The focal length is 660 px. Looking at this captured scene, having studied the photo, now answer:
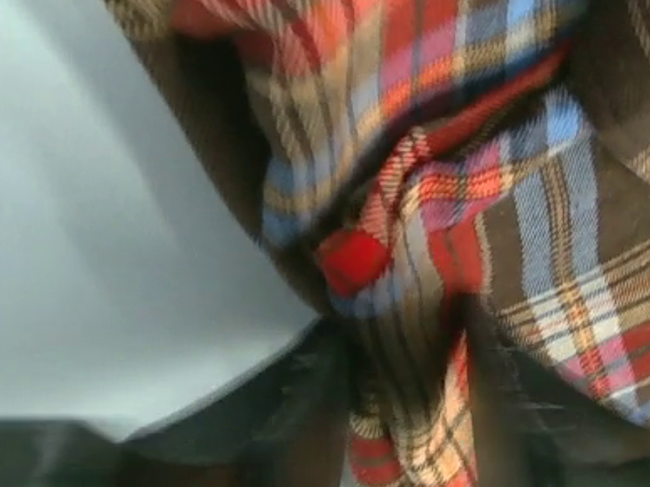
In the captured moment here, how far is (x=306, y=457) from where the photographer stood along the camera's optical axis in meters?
0.074

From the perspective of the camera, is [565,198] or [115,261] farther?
[565,198]

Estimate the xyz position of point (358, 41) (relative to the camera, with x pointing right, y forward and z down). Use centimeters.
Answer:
(0.5, 9.5, -3.0)

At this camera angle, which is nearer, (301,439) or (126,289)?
(301,439)

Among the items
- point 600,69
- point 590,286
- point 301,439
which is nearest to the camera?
point 301,439

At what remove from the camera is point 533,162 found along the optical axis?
13.0 centimetres

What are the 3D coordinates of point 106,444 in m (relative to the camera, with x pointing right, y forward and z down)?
(-0.011, 0.036, 0.011)

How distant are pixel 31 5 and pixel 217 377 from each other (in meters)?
0.072

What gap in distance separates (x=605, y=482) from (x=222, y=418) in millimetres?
51

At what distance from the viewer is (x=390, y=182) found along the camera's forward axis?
115 millimetres

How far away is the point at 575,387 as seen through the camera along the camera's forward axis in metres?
0.087

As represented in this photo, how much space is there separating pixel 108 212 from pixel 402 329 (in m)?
0.057

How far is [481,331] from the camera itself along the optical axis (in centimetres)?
11.2

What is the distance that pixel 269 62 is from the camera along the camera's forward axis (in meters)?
0.089

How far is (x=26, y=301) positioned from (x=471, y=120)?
0.273 ft

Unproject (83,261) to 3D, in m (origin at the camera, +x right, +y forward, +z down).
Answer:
(-0.038, 0.108, 0.003)

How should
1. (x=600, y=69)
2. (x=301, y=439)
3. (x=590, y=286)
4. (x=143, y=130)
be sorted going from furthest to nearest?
(x=590, y=286)
(x=600, y=69)
(x=143, y=130)
(x=301, y=439)

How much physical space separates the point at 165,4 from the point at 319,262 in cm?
4.8

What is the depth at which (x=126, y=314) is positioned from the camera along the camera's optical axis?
0.115m

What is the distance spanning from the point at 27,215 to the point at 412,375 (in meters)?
0.076

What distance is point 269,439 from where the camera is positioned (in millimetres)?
70

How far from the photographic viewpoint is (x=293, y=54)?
3.45 inches

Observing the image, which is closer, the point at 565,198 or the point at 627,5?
the point at 627,5
